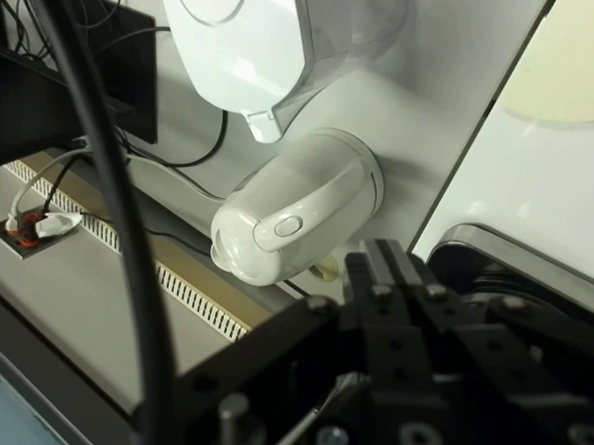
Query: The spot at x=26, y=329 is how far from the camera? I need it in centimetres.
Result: The spot at x=26, y=329 sits about 74.2 cm away.
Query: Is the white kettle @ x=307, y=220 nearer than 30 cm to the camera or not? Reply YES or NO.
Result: NO
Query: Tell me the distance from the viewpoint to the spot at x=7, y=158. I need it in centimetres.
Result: Approximately 52.2 cm.
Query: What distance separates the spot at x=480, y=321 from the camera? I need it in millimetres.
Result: Close to 120 mm.
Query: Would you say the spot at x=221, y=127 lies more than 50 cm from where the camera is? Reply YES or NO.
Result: YES
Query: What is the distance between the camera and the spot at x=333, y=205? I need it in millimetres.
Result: Close to 492 mm.
